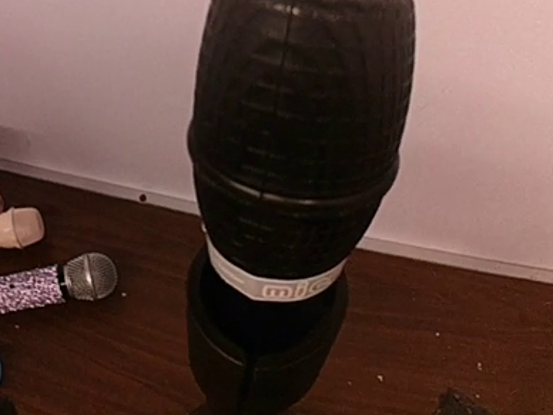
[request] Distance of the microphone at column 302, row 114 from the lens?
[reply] 78 millimeters.
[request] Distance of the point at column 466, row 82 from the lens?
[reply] 437 millimeters.
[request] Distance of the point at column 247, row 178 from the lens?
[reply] 88 millimeters.
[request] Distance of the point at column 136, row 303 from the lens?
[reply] 495 millimeters.
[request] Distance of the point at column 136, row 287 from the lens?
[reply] 509 millimeters.
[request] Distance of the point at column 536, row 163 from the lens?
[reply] 481 millimeters.
